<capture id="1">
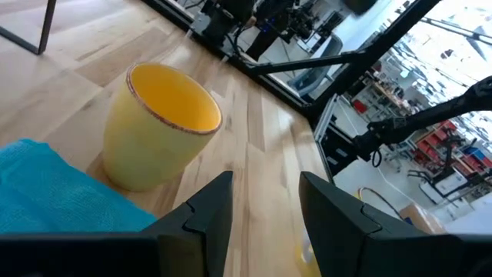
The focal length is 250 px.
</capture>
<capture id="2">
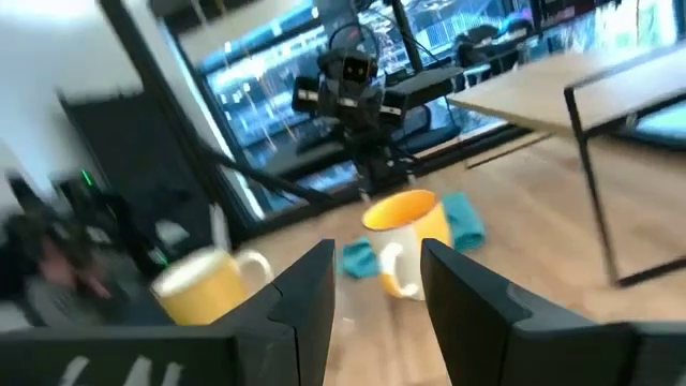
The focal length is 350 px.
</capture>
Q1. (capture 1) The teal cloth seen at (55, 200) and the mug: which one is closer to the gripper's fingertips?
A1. The mug.

